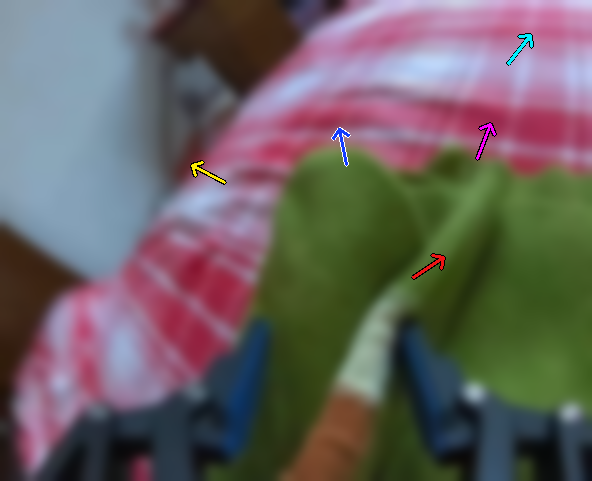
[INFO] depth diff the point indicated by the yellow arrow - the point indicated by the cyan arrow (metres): 1.33
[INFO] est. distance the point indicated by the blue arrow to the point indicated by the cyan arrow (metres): 0.18
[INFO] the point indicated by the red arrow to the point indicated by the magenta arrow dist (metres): 0.11
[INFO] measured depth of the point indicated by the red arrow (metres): 0.10
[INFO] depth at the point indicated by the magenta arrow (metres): 0.16
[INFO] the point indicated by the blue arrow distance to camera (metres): 0.24
